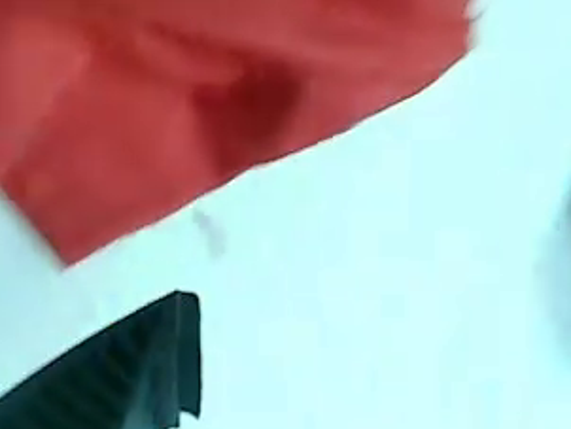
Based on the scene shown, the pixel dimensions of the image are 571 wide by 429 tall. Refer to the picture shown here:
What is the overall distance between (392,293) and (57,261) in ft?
0.306

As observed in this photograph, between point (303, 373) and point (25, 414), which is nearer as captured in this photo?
point (25, 414)

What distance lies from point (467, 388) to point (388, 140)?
0.253 ft

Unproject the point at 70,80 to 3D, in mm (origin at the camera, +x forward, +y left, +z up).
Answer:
(218, 55, 35)

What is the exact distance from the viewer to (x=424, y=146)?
0.230 m

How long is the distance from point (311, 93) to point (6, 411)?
0.450ft

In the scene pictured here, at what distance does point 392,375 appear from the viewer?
248 mm

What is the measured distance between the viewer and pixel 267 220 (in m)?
0.233

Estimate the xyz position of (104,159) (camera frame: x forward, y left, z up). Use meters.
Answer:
(0.223, 0.048, 0.015)

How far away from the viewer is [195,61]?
0.218 metres

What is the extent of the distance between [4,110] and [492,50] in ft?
0.417

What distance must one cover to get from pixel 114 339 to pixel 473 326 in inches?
5.80

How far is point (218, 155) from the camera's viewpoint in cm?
22.6

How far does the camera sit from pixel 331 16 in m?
0.215

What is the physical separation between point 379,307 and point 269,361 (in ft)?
0.115

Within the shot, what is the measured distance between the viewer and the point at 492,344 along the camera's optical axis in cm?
24.7

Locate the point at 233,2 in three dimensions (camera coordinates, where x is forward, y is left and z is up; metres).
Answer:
(0.212, 0.013, 0.053)

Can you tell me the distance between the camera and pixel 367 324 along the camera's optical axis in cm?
24.3

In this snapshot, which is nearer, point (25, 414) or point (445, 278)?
point (25, 414)

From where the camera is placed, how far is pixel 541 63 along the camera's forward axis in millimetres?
226
